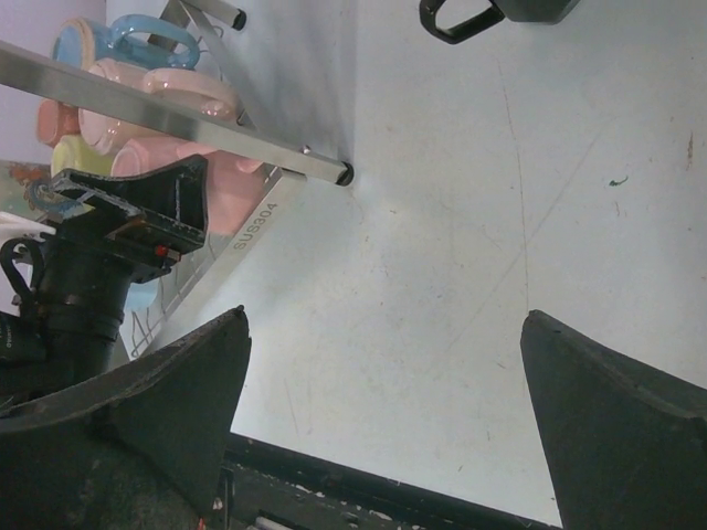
Input: In the direction the gripper is pointing, how far off is the pink mug at (x=234, y=176), in inches?
Output: 9.4 inches
Input: Does reaching the pink mug at (x=234, y=176) mean moving the hand left or right?
Output: left
